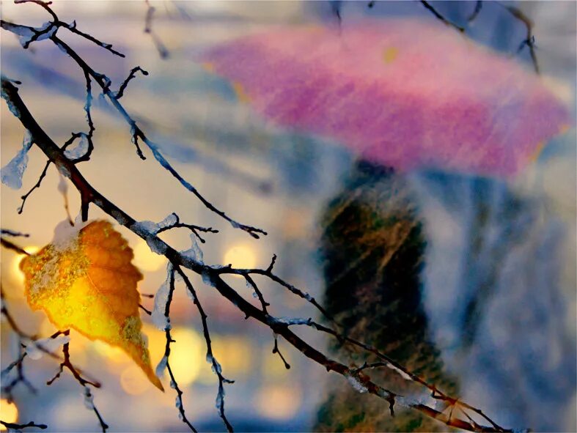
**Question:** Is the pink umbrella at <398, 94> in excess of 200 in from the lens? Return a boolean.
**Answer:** False

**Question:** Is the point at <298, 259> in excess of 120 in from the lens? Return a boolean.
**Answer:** False

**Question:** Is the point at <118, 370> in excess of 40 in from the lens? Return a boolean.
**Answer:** True

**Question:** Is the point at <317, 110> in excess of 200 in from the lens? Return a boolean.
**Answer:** False

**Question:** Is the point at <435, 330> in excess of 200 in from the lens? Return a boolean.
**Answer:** False

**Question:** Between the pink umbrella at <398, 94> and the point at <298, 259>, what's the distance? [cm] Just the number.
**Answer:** 50.7

